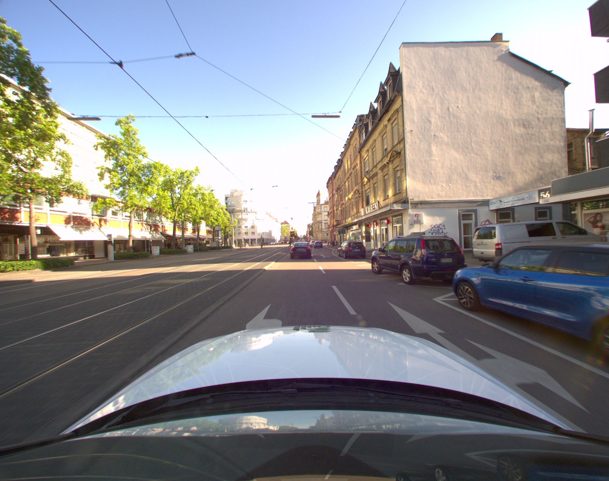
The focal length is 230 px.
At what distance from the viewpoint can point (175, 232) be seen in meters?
38.2

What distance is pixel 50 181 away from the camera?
18.5 m

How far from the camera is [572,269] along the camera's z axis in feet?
10.7

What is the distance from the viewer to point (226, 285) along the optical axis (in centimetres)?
789

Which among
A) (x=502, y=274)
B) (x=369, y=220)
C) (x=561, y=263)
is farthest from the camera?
(x=369, y=220)

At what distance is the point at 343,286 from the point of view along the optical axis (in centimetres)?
759

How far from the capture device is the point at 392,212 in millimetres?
19289

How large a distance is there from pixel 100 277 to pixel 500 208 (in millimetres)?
25415

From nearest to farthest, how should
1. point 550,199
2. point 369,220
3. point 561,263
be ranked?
point 561,263
point 550,199
point 369,220

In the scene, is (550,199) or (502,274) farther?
(550,199)

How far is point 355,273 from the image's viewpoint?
35.1 feet

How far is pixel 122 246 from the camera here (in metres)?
35.9

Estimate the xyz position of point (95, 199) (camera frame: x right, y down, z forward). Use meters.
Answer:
(-26.50, -4.83, 28.26)

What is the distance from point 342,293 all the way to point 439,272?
3185 millimetres

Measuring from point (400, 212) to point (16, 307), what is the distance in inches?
773

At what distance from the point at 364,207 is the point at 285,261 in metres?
15.4

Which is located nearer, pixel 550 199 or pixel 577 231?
pixel 577 231

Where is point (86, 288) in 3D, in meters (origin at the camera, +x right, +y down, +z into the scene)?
(-8.48, 1.84, 8.68)

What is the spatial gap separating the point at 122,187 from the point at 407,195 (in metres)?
34.3

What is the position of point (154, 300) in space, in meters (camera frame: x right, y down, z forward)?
(-4.07, 1.62, 6.02)

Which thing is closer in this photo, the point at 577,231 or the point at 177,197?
the point at 577,231

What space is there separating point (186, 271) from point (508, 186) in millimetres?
22863

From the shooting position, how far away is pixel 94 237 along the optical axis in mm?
26898
